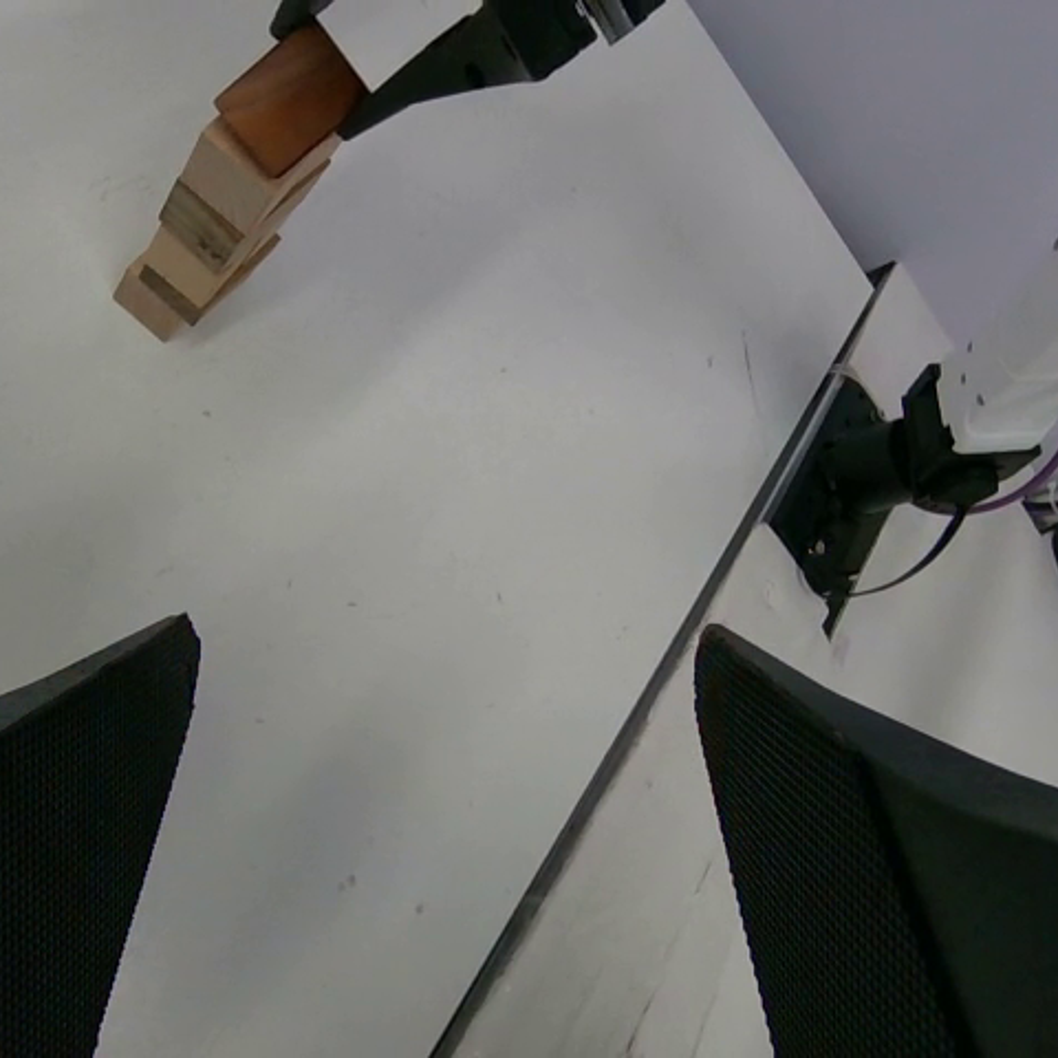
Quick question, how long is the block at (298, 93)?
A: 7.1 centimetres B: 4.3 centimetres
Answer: B: 4.3 centimetres
